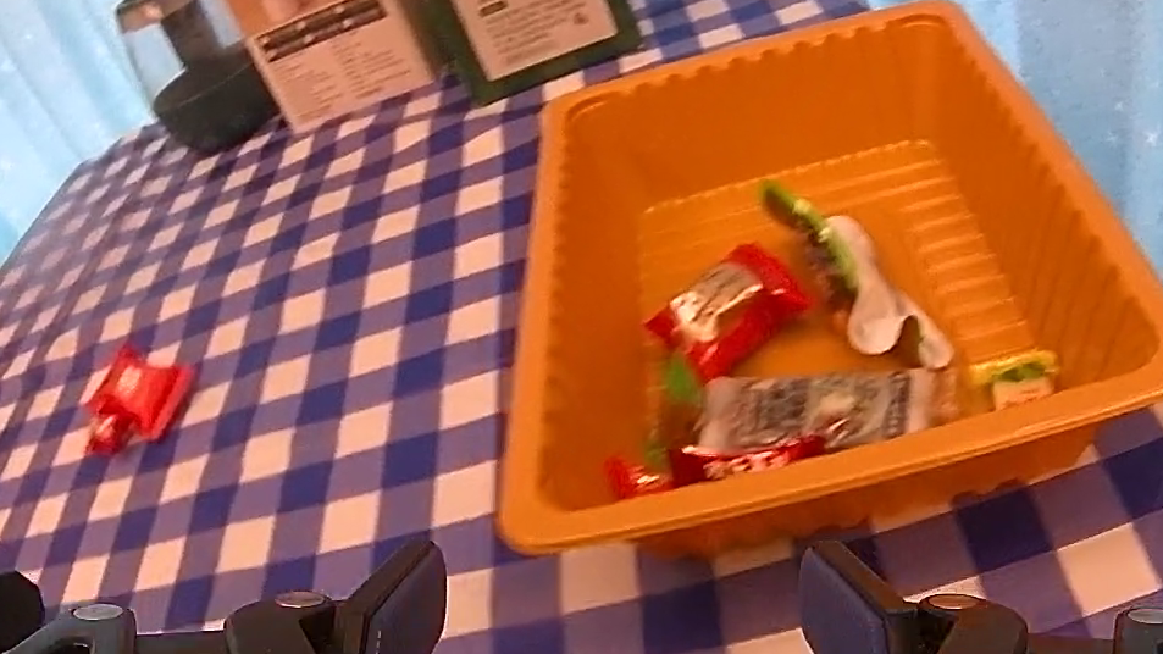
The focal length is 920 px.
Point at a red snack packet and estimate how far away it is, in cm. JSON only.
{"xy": [743, 297], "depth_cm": 35.8}
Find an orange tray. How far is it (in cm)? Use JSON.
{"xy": [892, 115], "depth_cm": 44.1}
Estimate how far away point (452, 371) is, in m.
0.433
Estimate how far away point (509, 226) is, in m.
0.504
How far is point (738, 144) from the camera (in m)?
0.454
